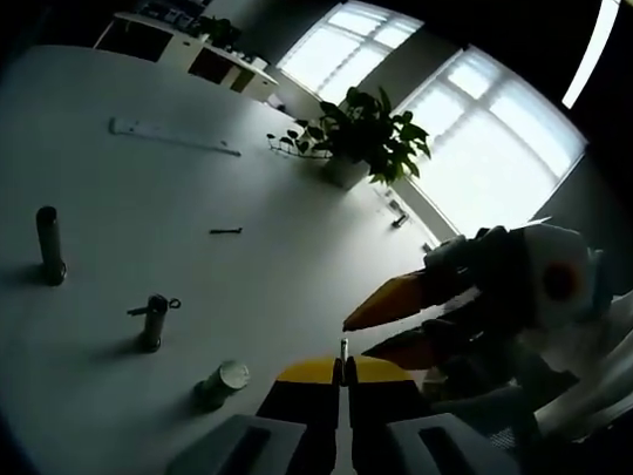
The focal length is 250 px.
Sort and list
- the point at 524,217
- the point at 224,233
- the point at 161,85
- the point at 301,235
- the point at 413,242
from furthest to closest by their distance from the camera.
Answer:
the point at 524,217, the point at 413,242, the point at 161,85, the point at 301,235, the point at 224,233

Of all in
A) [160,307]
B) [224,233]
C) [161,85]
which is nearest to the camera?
[160,307]

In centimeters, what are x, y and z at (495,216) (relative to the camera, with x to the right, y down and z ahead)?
(170.1, -22.5, 193.9)

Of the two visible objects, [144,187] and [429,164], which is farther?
[429,164]

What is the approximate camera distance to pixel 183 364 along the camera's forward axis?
16.2 cm

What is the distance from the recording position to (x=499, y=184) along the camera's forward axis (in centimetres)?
189.6

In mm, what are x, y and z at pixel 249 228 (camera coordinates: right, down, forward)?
(-98, -14, 352)

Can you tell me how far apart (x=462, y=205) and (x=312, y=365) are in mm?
2505

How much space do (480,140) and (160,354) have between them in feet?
9.03

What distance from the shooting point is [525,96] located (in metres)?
1.60

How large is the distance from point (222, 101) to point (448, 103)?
242.8 cm

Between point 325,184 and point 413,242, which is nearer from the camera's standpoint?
point 325,184

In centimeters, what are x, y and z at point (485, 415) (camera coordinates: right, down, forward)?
(20.6, 22.3, 19.6)

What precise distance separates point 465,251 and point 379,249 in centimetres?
53.0

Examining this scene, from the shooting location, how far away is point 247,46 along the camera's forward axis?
3.87m

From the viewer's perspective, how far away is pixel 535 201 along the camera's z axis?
168.7 centimetres

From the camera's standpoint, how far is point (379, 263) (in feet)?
1.93

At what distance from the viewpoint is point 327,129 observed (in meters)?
0.74

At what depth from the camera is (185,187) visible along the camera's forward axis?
0.32m

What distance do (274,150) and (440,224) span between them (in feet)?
6.61

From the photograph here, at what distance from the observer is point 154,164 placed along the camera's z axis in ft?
0.98

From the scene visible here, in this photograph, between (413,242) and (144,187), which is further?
(413,242)

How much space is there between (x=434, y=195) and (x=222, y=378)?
8.336ft
